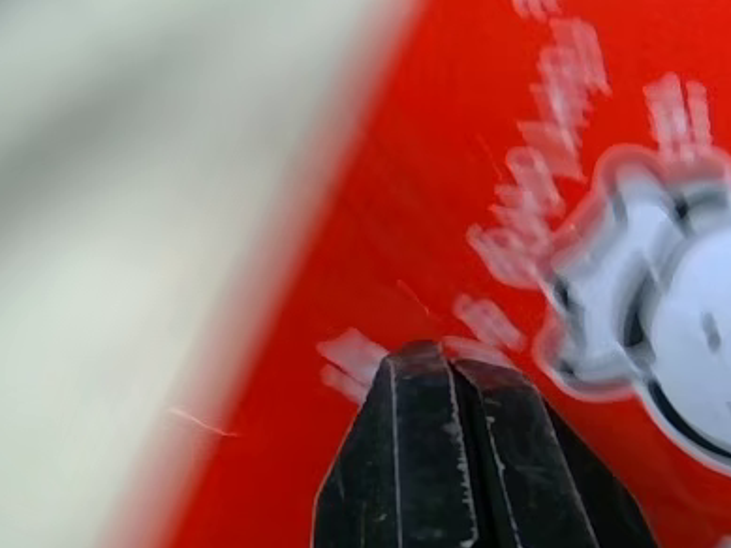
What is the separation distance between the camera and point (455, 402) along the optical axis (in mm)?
76

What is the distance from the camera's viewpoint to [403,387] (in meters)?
0.078

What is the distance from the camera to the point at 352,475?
0.237ft

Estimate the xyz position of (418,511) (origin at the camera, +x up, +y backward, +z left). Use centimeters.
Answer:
(-2.1, -6.3, -0.5)

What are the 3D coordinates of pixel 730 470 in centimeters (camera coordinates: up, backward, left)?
(-2.7, -9.8, -5.0)

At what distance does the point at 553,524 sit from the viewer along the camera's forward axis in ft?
0.204

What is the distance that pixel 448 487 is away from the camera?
2.56 inches

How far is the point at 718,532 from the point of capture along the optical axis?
0.311 feet

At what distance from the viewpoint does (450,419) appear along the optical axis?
7.3cm

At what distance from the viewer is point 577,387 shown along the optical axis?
10.9 centimetres

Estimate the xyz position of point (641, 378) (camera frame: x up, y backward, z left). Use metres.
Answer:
(-0.015, -0.107, -0.041)

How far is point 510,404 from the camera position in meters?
0.076
